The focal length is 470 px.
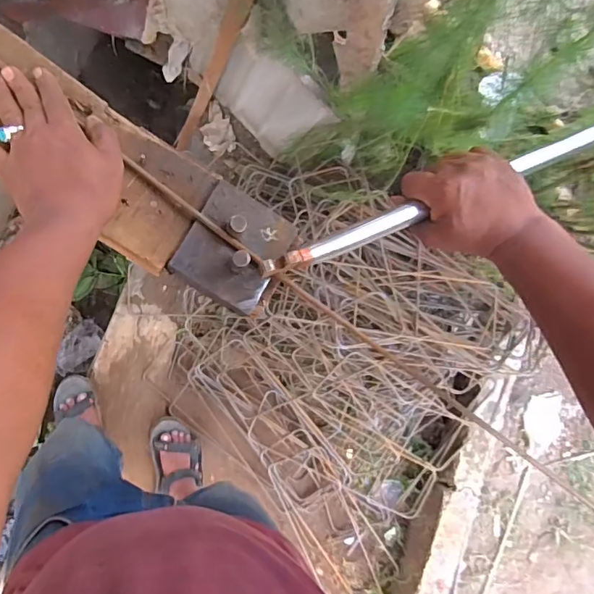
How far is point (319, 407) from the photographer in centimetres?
126.9

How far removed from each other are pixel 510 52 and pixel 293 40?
0.453 meters

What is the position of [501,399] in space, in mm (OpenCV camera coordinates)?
(476, 245, 1228)

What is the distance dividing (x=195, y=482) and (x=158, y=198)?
995mm

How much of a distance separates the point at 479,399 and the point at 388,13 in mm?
903

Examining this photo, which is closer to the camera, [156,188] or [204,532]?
[204,532]

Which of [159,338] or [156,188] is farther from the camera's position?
[159,338]

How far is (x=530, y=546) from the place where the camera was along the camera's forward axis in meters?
1.192

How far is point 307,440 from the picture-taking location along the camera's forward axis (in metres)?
1.273

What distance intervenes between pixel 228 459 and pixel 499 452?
67.7 cm

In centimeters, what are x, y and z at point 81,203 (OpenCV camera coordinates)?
(-17.3, -7.5, 35.4)

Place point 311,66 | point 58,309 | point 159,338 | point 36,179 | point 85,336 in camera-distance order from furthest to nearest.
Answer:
point 85,336, point 159,338, point 311,66, point 36,179, point 58,309

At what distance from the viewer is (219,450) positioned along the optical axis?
1287 millimetres

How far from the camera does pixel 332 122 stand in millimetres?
1084

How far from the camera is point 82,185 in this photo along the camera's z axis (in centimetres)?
36.0

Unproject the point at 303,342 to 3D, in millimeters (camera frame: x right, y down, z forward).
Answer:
(7, 109, 1164)

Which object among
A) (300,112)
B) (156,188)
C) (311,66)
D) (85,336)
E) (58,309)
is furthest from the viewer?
(85,336)

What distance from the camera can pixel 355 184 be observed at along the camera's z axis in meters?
1.160

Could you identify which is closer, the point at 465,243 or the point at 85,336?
the point at 465,243

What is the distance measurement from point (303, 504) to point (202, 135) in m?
1.046

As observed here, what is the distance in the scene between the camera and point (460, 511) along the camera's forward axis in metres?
1.288

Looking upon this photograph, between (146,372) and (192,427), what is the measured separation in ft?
0.639

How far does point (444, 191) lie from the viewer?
437mm
